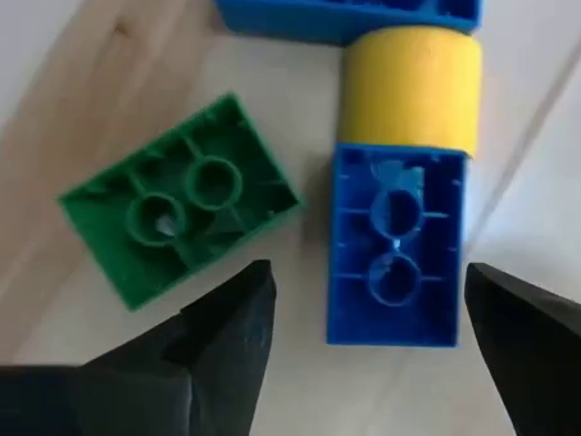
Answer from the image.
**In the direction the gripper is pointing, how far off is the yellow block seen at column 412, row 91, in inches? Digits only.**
0.3

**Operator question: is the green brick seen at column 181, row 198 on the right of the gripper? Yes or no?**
No.

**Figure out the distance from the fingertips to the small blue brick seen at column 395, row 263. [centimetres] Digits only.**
1.1

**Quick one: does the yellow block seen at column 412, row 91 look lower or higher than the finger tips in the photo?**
Higher.

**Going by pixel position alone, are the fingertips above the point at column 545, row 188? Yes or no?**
No.

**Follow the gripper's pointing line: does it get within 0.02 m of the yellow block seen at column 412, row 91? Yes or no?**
No.

